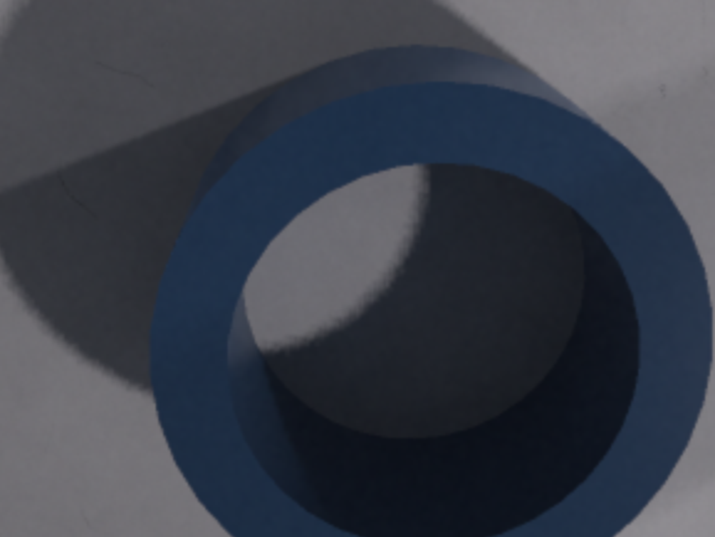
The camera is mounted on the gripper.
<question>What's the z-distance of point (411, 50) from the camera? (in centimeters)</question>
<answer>Point (411, 50) sits about 23.3 centimeters away.</answer>
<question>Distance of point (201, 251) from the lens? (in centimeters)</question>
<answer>Depth: 20.3 centimeters.</answer>
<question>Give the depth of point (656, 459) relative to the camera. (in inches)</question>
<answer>Around 8.6 inches.</answer>
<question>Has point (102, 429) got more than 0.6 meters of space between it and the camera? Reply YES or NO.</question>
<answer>NO</answer>
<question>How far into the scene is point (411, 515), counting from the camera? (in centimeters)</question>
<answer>It's about 23.4 centimeters away.</answer>
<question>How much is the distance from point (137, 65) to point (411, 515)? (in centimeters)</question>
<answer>I get 10.7 centimeters.</answer>
